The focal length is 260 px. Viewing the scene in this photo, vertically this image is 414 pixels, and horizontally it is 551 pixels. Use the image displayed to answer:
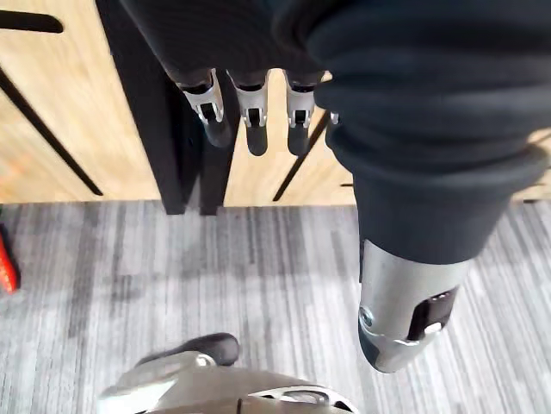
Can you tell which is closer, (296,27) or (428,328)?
(296,27)

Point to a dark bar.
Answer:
(154,111)

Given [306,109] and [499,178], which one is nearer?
[499,178]

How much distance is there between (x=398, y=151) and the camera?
2.21 inches

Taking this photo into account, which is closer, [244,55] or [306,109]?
[244,55]

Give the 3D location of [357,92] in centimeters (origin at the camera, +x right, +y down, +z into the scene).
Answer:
(1.6, -2.6, 5.5)

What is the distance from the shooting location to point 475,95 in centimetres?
4.3

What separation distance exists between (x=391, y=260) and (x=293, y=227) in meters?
0.682

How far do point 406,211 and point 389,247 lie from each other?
0.015 m

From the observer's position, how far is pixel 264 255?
2.342 ft

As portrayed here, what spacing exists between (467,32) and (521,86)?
0.042 feet

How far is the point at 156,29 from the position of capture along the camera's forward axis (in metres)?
0.064

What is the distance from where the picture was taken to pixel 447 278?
0.250 feet

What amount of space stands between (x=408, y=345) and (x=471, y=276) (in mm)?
935

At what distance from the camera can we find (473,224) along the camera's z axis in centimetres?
6.3

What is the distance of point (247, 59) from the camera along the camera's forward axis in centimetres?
7.1

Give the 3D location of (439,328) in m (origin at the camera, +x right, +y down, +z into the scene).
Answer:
(0.056, 0.040, 0.092)

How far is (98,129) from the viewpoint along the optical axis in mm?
246
